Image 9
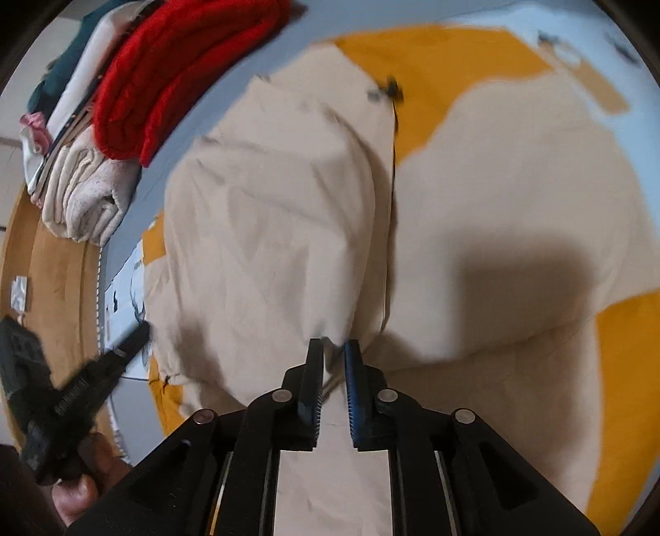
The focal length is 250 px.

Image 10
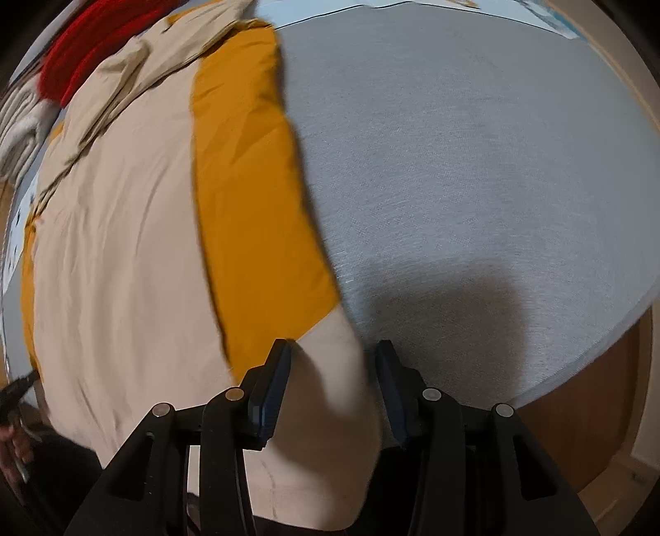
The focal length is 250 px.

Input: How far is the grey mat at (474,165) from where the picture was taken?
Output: about 128 millimeters
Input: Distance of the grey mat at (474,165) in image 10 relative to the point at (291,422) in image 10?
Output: about 184 millimeters
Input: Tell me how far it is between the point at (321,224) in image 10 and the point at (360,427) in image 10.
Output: about 112 millimeters
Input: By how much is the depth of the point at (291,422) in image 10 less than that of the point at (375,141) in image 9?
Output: 36 millimeters
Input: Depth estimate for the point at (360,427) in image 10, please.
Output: about 116 millimeters
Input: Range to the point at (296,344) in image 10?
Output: about 125 millimeters
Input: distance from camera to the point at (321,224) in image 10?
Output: about 137 millimeters
